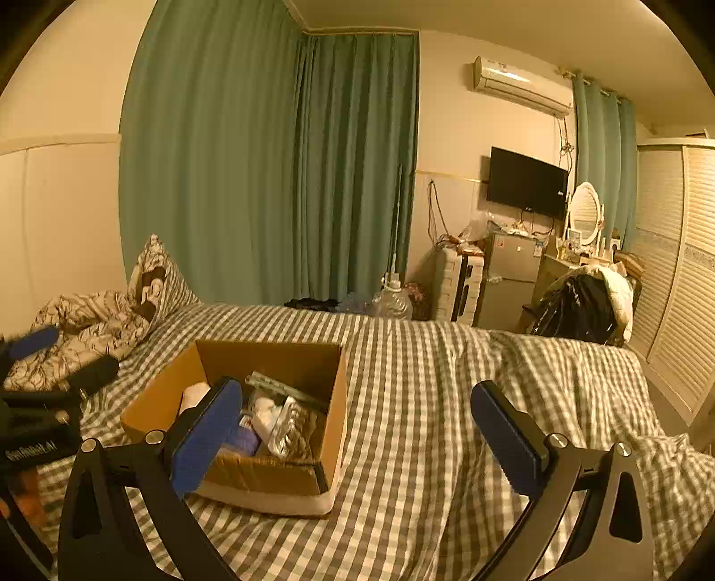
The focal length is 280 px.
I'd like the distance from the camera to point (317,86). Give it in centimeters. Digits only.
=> 173.7
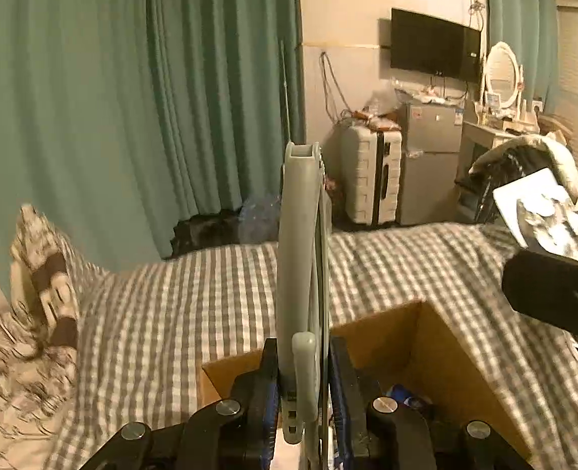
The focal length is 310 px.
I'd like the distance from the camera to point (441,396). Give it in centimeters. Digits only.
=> 23.3
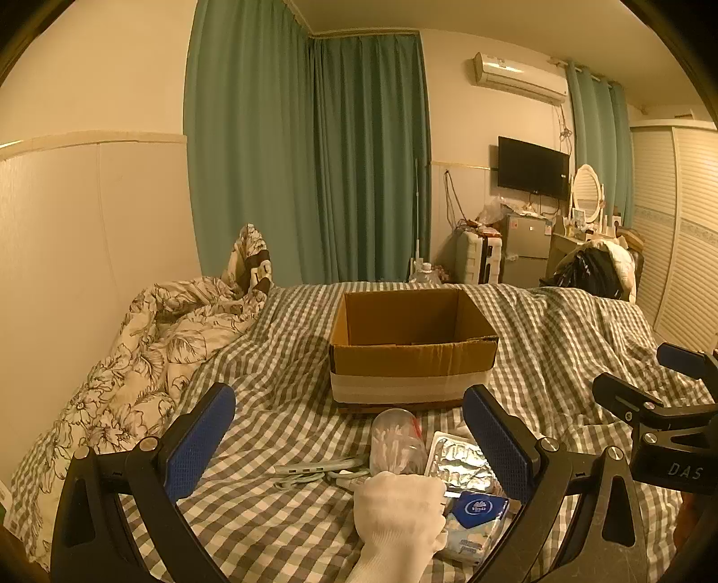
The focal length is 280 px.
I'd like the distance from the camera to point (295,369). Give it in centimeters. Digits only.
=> 44.9
